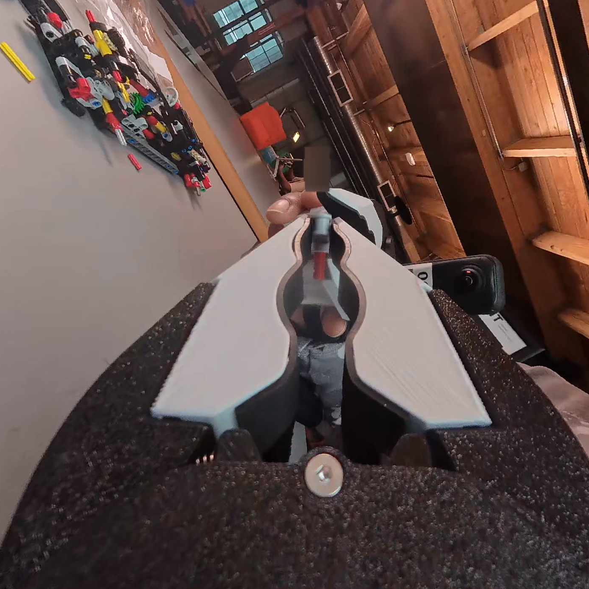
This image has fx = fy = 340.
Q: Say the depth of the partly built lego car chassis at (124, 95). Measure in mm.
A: about 309 mm
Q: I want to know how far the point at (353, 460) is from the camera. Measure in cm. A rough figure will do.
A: about 44 cm
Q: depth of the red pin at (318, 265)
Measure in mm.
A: about 144 mm
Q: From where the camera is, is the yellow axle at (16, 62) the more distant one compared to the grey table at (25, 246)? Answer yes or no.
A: yes
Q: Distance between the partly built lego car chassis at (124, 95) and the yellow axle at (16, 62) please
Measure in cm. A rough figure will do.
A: about 9 cm
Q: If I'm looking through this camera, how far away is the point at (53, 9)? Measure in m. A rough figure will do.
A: about 0.30 m
